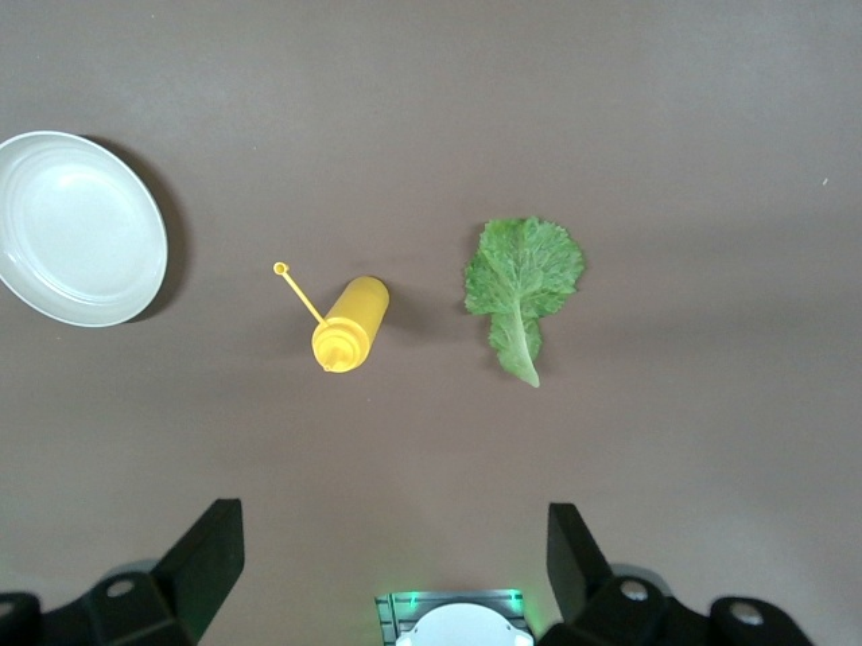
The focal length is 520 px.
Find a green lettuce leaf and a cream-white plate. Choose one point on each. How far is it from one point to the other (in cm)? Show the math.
Green lettuce leaf: at (525, 268), depth ~ 51.9 cm
Cream-white plate: at (82, 228), depth ~ 54.1 cm
Offset in the image plane ~ 46.2 cm
Depth offset = 54.1 - 51.9 = 2.2 cm
Distance = sqrt(offset in the image plane**2 + depth offset**2) = sqrt(46.2**2 + 2.2**2) = 46.3 cm
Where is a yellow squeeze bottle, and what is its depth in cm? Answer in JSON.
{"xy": [342, 339], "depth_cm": 41.1}
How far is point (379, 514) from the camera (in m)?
0.65
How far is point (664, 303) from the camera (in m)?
0.55
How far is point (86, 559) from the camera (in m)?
0.70
